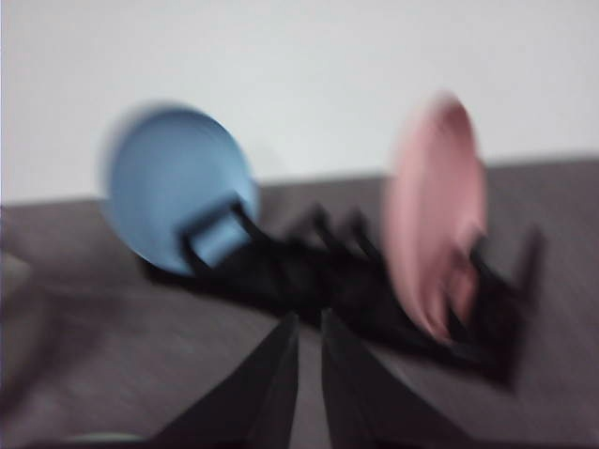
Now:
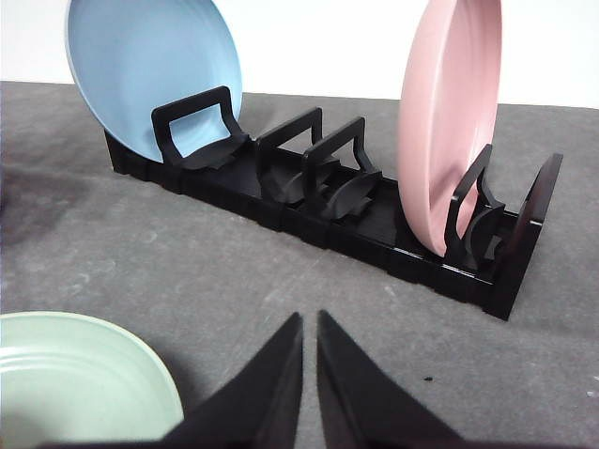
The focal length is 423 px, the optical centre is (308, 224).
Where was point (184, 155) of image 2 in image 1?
[206, 261]
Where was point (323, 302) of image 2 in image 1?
hidden
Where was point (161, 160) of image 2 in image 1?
[186, 270]
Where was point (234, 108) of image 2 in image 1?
[245, 210]
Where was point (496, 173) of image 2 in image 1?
[492, 237]
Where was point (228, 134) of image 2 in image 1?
[243, 234]
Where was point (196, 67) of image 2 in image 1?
[209, 180]
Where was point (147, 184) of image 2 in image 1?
[176, 292]
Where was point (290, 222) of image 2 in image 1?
[305, 315]
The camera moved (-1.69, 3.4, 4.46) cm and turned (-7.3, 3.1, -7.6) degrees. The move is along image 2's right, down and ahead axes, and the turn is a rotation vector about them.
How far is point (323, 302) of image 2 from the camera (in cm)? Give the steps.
Match in image 1: hidden, so can't triangulate
Estimated depth ≈ 29.9 cm
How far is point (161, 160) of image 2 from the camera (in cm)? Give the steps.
Match in image 1: (186, 270)
Lens distortion: small
Corrected for the turn = (186, 270) rotated by (7.3, -3.1, 7.6) degrees = (160, 198)
Shift in y = 198 - 160 = 38 px
Pixels from centre = 198 - 224 = -26 px
Depth = (focal length * move down - pixels from centre * move ahead) / shift = (423 * 3.4 - (-26) * 4.46) / 38 = (1438.2 - (-115.96)) / 38 = 1554.16 / 38 = 40.9 cm
